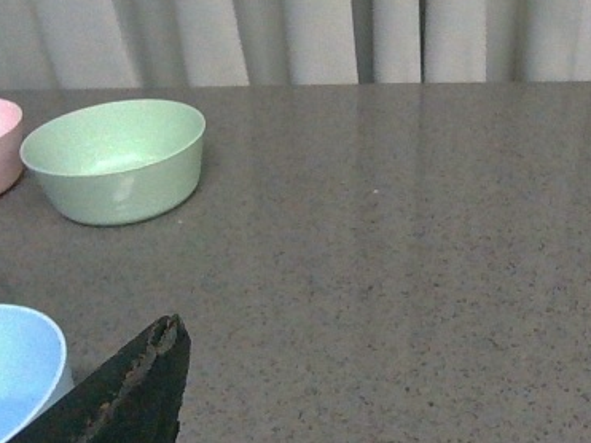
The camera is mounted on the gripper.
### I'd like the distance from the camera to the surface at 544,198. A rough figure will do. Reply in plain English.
The camera is separated from the surface at 544,198 by 17 inches.

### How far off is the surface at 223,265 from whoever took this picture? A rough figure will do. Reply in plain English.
The camera sees the surface at 223,265 at a depth of 15 inches.

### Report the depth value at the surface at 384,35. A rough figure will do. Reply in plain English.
From the lens, the surface at 384,35 is about 24 inches away.

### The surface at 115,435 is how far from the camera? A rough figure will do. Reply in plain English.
The distance from the camera to the surface at 115,435 is 3 inches.

